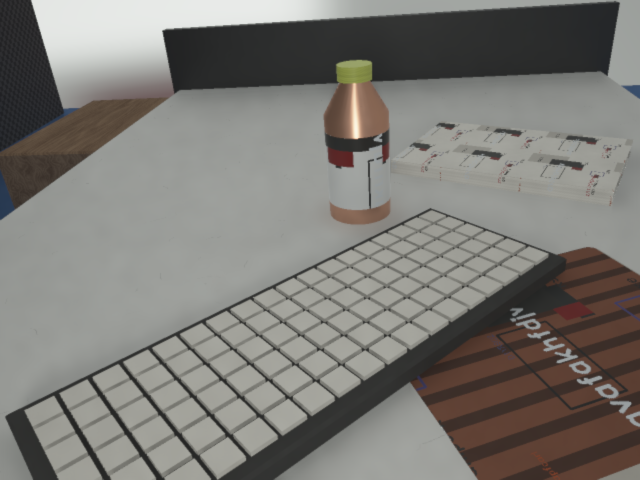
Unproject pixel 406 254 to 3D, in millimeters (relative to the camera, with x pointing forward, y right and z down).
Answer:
(429, 66, 11)

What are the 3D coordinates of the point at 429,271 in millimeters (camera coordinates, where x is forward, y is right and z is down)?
(404, 79, 23)

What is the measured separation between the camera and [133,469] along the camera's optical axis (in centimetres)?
26.8

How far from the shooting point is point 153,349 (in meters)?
0.349

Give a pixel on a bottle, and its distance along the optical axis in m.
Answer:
[357, 147], 0.480 m

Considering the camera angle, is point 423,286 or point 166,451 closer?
point 166,451

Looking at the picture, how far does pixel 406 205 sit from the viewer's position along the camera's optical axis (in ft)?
1.784

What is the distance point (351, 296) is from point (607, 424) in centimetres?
16.7

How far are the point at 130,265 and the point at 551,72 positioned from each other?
2.609 ft

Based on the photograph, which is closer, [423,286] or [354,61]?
[423,286]

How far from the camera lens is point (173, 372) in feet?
1.088

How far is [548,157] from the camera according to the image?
586 millimetres

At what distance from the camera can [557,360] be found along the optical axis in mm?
338

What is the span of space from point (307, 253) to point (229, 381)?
0.177 m

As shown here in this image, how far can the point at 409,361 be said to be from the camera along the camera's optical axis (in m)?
0.326

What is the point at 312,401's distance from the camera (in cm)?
29.9

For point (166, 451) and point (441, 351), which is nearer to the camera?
point (166, 451)

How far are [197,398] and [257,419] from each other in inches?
1.64
